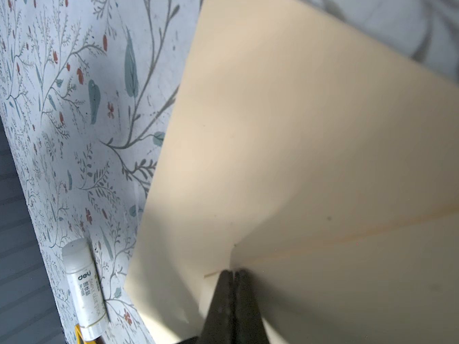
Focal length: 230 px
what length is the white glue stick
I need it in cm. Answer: 10.0 centimetres
